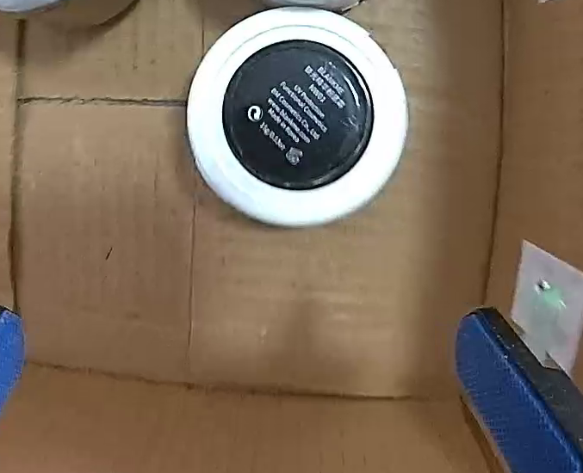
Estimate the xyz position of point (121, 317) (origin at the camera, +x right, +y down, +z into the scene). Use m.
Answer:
(-0.069, 0.035, 0.212)

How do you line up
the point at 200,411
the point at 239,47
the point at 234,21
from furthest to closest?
1. the point at 200,411
2. the point at 234,21
3. the point at 239,47

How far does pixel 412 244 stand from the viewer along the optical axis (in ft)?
0.667

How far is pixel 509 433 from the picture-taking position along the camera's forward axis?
91 mm

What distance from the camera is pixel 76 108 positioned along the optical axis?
0.190 m

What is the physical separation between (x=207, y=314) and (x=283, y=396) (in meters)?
0.049

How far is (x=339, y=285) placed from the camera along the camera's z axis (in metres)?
0.207

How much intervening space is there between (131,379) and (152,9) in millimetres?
155

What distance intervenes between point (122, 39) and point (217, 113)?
5.9cm

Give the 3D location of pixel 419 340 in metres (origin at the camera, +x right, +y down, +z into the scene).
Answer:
(0.053, 0.044, 0.214)

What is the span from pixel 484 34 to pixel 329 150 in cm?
8.1

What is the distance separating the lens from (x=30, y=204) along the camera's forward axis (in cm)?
19.9

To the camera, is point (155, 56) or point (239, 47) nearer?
point (239, 47)

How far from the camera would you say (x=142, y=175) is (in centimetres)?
19.7

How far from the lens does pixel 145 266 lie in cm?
20.6

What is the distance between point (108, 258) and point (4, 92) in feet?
0.265

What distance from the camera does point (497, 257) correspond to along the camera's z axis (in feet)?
0.644

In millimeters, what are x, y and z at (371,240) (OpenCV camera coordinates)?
(31, 2, 203)

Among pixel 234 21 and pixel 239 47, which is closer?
pixel 239 47

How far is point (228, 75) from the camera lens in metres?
0.156

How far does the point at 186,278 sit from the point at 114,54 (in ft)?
0.301

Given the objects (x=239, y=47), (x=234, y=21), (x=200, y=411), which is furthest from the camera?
(x=200, y=411)

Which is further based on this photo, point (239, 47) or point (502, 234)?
point (502, 234)
